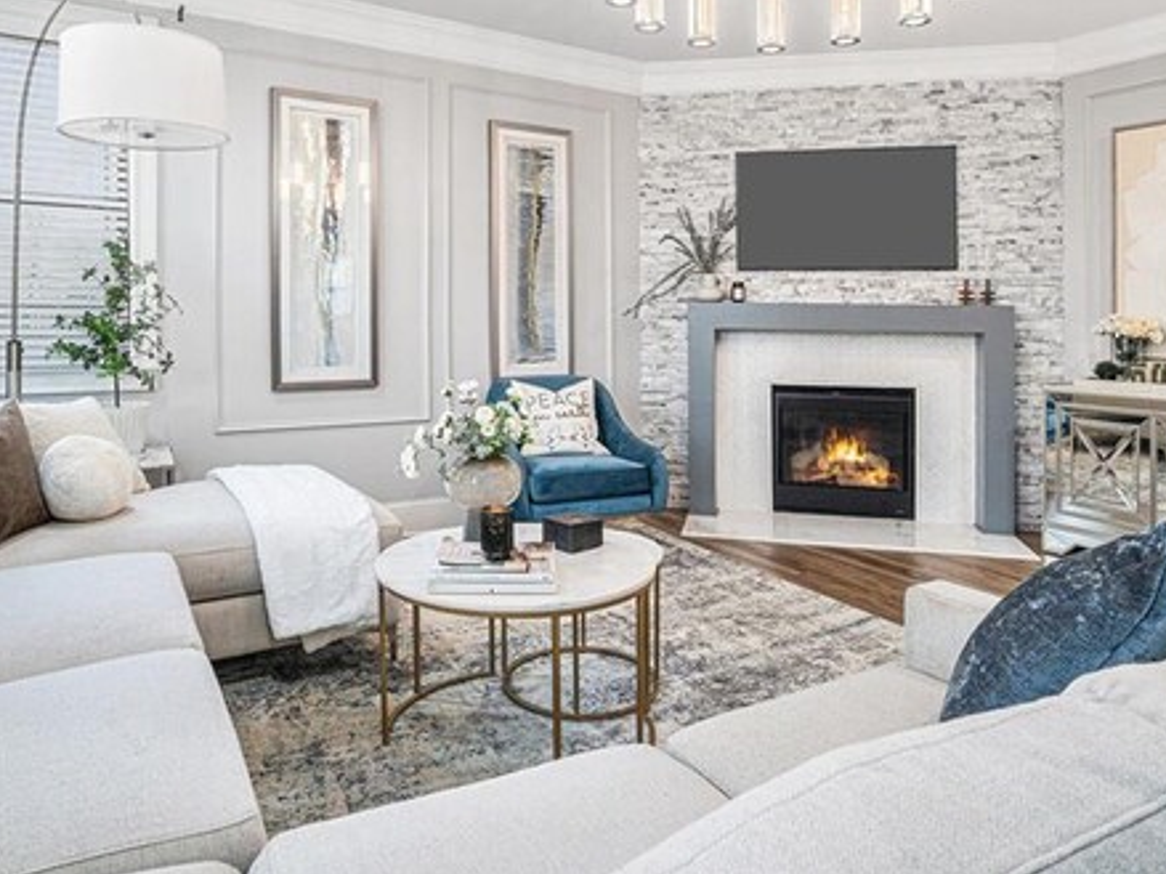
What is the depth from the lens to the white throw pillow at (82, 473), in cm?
254.1
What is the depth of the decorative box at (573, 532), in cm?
242.2
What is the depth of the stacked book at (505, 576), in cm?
210.5
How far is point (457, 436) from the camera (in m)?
2.309
